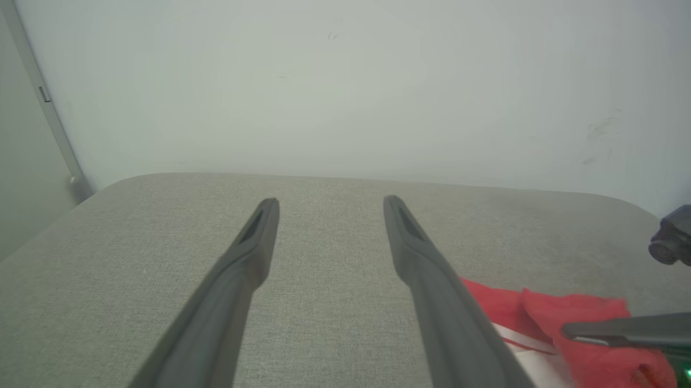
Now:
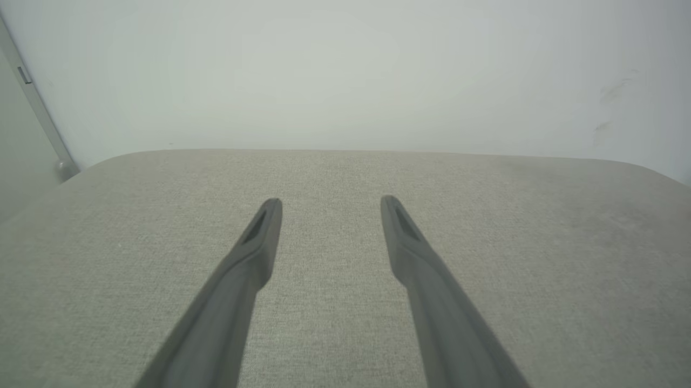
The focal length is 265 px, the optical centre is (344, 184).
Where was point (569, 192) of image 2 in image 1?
[554, 228]
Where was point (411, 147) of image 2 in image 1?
[409, 175]
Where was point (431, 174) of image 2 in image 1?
[427, 208]
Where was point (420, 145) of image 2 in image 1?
[418, 172]
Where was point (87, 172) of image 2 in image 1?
[101, 193]
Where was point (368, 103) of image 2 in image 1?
[370, 133]
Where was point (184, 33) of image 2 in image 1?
[201, 64]
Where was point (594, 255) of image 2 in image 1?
[571, 291]
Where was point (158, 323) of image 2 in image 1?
hidden
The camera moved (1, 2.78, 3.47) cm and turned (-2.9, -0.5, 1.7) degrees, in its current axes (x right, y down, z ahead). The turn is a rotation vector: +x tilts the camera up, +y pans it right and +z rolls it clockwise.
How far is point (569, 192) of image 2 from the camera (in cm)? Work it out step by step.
Same point in image 1: (554, 228)
Lens distortion: too large to triangulate
Estimated depth ≈ 37.8 cm
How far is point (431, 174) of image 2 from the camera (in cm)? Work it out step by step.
Same point in image 1: (427, 208)
Lens distortion: small
Corrected for the turn = (427, 208) rotated by (2.9, 0.5, -1.7) degrees = (430, 192)
Parallax in y = 192 - 174 = 18 px
Pixels from centre = 192 - 184 = 8 px
Depth = (focal length * move down - pixels from centre * move ahead) / parallax = (265 * 2.78 - 8 * 3.47) / 18 = (736.7 - 27.76) / 18 = 708.94 / 18 = 39.4 cm
